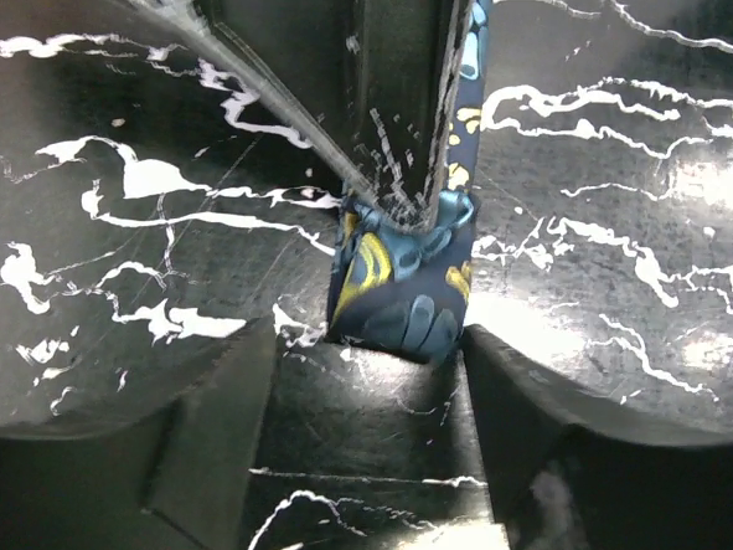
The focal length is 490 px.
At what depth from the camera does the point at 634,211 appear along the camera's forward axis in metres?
0.175

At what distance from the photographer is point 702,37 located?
0.632ft

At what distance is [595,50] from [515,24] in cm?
3.4

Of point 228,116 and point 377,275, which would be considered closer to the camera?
point 377,275

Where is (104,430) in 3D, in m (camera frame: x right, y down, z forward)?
(-0.035, 0.021, 0.065)

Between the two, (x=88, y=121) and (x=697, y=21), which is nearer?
(x=88, y=121)

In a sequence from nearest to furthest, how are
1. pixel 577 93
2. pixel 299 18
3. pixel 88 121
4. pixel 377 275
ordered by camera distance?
pixel 299 18, pixel 377 275, pixel 88 121, pixel 577 93

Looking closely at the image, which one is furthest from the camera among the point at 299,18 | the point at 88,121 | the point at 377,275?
the point at 88,121

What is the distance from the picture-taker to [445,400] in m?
0.156

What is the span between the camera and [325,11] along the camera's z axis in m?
0.103

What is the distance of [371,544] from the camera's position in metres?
0.146

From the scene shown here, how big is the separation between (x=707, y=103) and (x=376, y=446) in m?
0.182

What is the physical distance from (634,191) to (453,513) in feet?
0.427

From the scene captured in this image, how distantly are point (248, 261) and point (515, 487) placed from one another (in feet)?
0.338

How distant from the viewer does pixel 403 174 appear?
12.4 centimetres

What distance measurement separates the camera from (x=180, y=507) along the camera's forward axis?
8.4cm

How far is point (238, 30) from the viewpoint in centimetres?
10.6

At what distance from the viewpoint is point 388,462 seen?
15.0 centimetres

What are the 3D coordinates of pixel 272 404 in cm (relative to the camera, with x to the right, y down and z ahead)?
(-2.9, 4.0, 15.0)

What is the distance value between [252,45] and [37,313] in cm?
10.6

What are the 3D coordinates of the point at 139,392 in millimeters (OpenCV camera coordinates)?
(-42, 22, 89)

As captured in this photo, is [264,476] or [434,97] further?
[264,476]

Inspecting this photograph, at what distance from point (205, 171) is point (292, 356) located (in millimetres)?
68
